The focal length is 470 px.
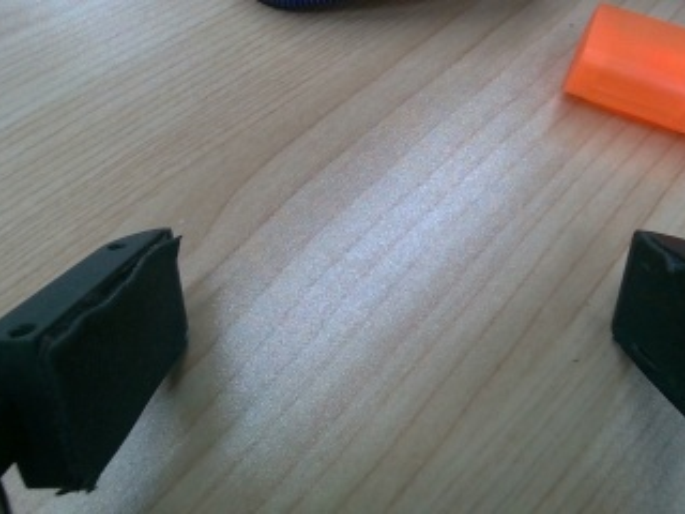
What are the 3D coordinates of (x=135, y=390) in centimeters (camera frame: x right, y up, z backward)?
(-3.2, -2.1, -7.5)

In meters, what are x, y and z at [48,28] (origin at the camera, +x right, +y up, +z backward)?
(-0.084, 0.065, -0.137)

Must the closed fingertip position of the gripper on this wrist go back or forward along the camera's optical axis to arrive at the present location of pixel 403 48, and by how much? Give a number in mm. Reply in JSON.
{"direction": "forward", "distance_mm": 18}

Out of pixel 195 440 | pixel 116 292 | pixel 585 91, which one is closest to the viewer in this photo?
pixel 116 292

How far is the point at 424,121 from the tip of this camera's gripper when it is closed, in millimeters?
38

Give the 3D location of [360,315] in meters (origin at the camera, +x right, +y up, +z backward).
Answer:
(0.004, -0.013, -0.100)

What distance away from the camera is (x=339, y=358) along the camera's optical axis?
0.10m

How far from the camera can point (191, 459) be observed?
90mm

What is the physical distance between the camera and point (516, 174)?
11.1 cm

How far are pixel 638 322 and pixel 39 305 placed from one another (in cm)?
9.5

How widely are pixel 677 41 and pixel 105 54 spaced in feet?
0.49

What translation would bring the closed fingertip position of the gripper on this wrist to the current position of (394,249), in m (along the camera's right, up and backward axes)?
(-0.005, 0.004, 0.006)

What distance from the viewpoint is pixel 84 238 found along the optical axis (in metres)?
0.11

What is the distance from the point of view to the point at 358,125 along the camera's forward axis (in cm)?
11.9

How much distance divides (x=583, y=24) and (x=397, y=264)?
0.09 m

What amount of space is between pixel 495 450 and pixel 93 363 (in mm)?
71

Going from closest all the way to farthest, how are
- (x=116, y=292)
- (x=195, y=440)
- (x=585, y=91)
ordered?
1. (x=116, y=292)
2. (x=195, y=440)
3. (x=585, y=91)

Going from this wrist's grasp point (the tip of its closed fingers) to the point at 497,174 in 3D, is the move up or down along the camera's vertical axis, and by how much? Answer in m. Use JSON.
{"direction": "up", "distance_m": 0.022}

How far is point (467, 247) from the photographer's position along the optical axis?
10.5 cm

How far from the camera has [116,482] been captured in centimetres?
8.9

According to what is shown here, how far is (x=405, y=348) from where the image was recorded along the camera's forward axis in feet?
0.32

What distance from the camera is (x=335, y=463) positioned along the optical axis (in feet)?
0.29

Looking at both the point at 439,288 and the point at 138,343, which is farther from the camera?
the point at 439,288

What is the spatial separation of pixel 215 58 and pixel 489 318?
10.0 centimetres

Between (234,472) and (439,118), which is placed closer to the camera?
(234,472)

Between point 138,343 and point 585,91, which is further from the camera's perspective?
point 585,91
